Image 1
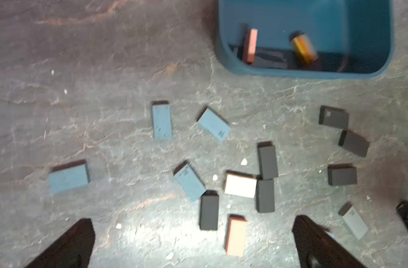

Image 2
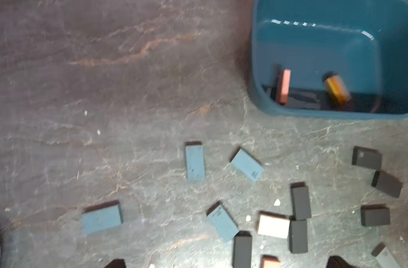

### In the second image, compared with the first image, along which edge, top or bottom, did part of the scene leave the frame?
Bottom

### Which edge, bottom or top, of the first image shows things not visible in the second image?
Bottom

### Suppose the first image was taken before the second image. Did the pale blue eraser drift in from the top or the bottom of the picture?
The top

